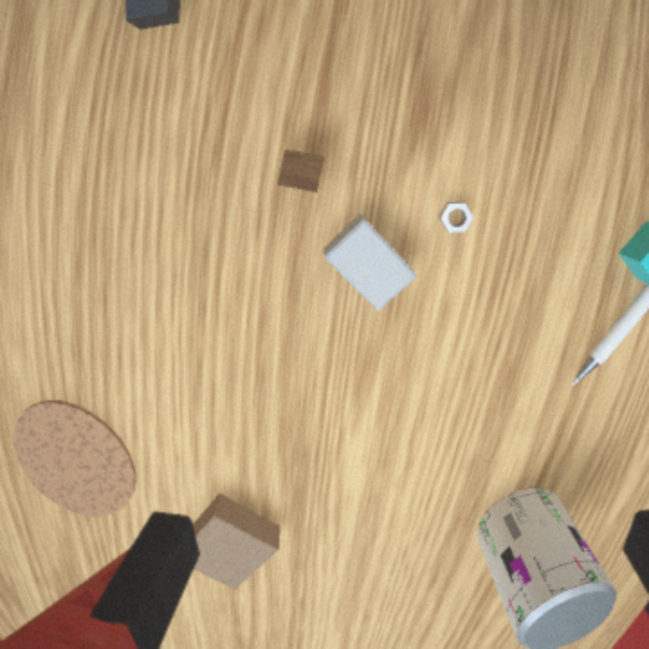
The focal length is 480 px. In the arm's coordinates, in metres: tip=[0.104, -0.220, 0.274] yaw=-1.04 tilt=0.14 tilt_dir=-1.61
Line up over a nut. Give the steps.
Nut: pixel (464, 217)
Where the gripper would land: (353, 287)
Offset right in the image: about 0.063 m
Offset up in the image: about 0.042 m
Image right, in the arm's axes = (cos(yaw), sin(yaw)) = (cos(-1.04), sin(-1.04)) = (0.506, -0.862)
Image up, in the arm's axes = (-sin(yaw), cos(yaw)) = (0.862, 0.506)
Move = offset right * image right + offset up * image up = 0.063 * (0.506, -0.862) + 0.042 * (0.862, 0.506) = (0.068, -0.033) m
New position = tip + move = (0.104, -0.220) + (0.068, -0.033) = (0.172, -0.253) m
Length of the move = sqrt(0.068^2 + (-0.033)^2) = 0.076 m
Already lined up (within 0.02 m)? 0.076 >= 0.02, so no
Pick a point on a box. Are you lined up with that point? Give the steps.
Box: pixel (233, 541)
Where the gripper would land: (353, 287)
Offset right in the image: about -0.088 m
Offset up in the image: about -0.174 m
Image right, in the arm's axes = (cos(yaw), sin(yaw)) = (cos(-1.04), sin(-1.04)) = (0.506, -0.862)
Image up, in the arm's axes = (-sin(yaw), cos(yaw)) = (0.862, 0.506)
Move = offset right * image right + offset up * image up = -0.088 * (0.506, -0.862) + (-0.174) * (0.862, 0.506) = (-0.195, -0.012) m
New position = tip + move = (0.104, -0.220) + (-0.195, -0.012) = (-0.091, -0.232) m
Length of the move = sqrt((-0.195)^2 + (-0.012)^2) = 0.195 m
Lined up (within 0.02 m)? 0.195 >= 0.02, so no
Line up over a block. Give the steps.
Block: pixel (368, 262)
Where the gripper would land: (353, 287)
Offset right in the image: about 0.005 m
Offset up in the image: about 0.021 m
Image right, in the arm's axes = (cos(yaw), sin(yaw)) = (cos(-1.04), sin(-1.04)) = (0.506, -0.862)
Image up, in the arm's axes = (-sin(yaw), cos(yaw)) = (0.862, 0.506)
Move = offset right * image right + offset up * image up = 0.005 * (0.506, -0.862) + 0.021 * (0.862, 0.506) = (0.021, 0.006) m
New position = tip + move = (0.104, -0.220) + (0.021, 0.006) = (0.125, -0.214) m
Length of the move = sqrt(0.021^2 + 0.006^2) = 0.022 m
Already lined up (within 0.02 m)? 0.022 >= 0.02, so no
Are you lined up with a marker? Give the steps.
Marker: pixel (622, 327)
Where the gripper would land: (353, 287)
Offset right in the image: about 0.181 m
Offset up in the image: about -0.026 m
Image right, in the arm's axes = (cos(yaw), sin(yaw)) = (cos(-1.04), sin(-1.04)) = (0.506, -0.862)
Image up, in the arm's axes = (-sin(yaw), cos(yaw)) = (0.862, 0.506)
Move = offset right * image right + offset up * image up = 0.181 * (0.506, -0.862) + (-0.026) * (0.862, 0.506) = (0.069, -0.169) m
New position = tip + move = (0.104, -0.220) + (0.069, -0.169) = (0.173, -0.389) m
Length of the move = sqrt(0.069^2 + (-0.169)^2) = 0.183 m
Lined up (within 0.02 m)? 0.183 >= 0.02, so no
